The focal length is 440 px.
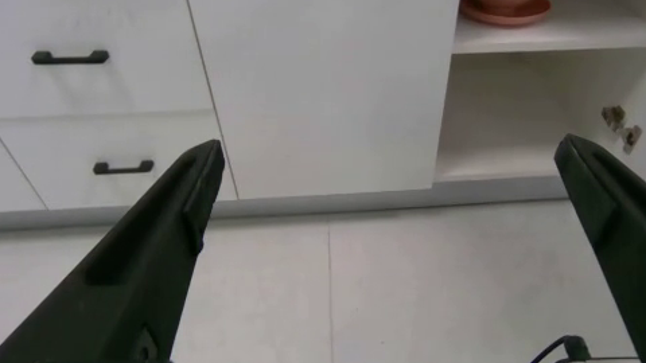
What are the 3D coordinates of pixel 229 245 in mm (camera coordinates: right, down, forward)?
(-185, 131, 917)

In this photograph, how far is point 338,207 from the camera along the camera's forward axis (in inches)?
37.56

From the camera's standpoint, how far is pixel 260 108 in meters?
0.732

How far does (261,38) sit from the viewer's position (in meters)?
0.655

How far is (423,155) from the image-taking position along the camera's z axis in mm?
787

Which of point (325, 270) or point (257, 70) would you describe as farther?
point (325, 270)

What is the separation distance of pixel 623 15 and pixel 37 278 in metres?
1.197

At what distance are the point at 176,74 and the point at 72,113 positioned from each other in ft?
0.642

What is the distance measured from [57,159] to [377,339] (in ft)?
2.092

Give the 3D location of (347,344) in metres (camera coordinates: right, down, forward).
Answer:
(0.045, 0.280, 0.752)

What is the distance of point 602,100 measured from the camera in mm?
837

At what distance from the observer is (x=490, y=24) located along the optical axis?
28.79 inches

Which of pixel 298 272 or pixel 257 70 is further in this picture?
pixel 298 272

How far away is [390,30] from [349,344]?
51.5 centimetres

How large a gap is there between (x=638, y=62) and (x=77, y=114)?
96.4 centimetres

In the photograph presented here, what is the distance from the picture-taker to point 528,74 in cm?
106.8

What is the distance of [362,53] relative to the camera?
0.665 meters

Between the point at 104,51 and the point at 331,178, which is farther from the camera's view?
the point at 331,178

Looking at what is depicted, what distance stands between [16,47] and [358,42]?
0.495 metres

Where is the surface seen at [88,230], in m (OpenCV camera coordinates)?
(-0.490, 0.104, 0.979)

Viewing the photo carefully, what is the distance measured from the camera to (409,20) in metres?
0.631
